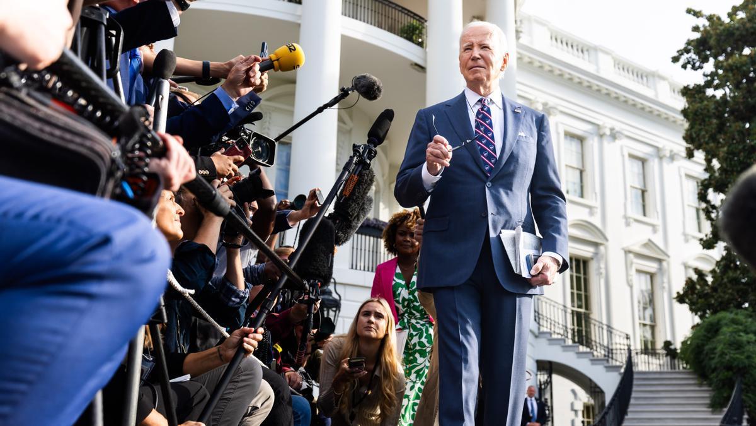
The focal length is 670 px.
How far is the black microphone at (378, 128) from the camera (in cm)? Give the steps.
Edge pixels: (391, 108), (372, 146)
Real span across the view ≈ 20.6 cm
Apparent span = √((391 - 372)² + (146 - 108)²) = 42 px
Depth = focal length · real span / apparent span = 670 · 20.6 / 42 = 328.6 cm
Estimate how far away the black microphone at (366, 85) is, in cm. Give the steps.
Edge pixels: (351, 86), (382, 86)
Real span across the view ≈ 16.8 cm
Apparent span = 382 - 351 = 31 px
Depth = focal length · real span / apparent span = 670 · 16.8 / 31 = 363.1 cm
